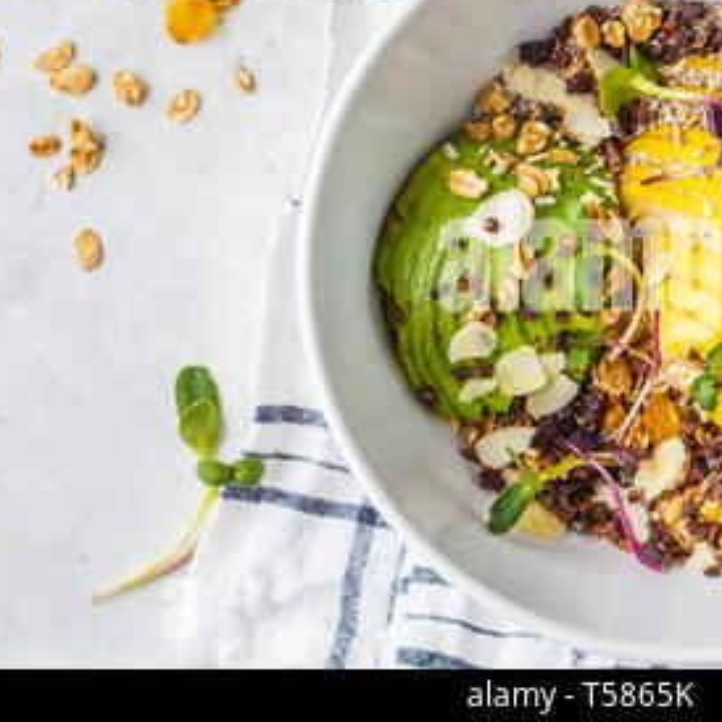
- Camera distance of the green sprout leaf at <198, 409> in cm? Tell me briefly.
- The estimated depth of the green sprout leaf at <198, 409> from the camera is 41.5 cm.
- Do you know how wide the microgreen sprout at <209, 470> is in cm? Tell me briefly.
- The microgreen sprout at <209, 470> measures 1.4 cm across.
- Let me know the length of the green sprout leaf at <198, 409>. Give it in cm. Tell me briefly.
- The object referred to as the green sprout leaf at <198, 409> is roughly 2.3 cm long.
